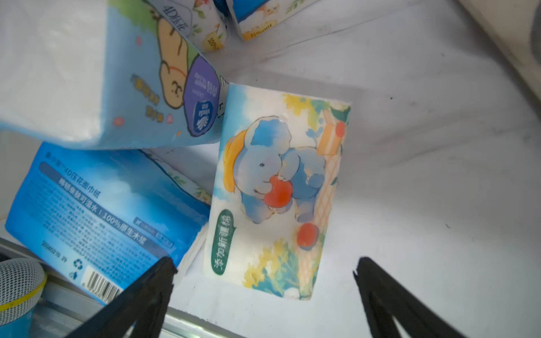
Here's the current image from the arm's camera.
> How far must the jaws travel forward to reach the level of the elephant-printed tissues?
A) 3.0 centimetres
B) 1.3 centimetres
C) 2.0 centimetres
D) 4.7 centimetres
D
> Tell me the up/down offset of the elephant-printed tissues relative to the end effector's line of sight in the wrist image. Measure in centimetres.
1.3 centimetres up.
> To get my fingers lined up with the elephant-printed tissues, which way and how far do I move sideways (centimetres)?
0.9 centimetres to the right.
